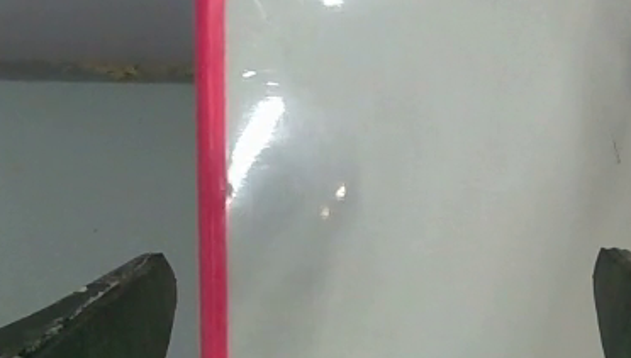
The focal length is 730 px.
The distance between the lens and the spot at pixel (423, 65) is 21.6 cm.
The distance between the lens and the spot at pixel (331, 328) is 20.7 cm.
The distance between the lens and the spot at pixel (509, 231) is 24.9 cm.
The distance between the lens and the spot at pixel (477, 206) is 23.8 cm.
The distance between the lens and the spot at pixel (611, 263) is 13.4 cm.
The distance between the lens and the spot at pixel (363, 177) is 20.8 cm.
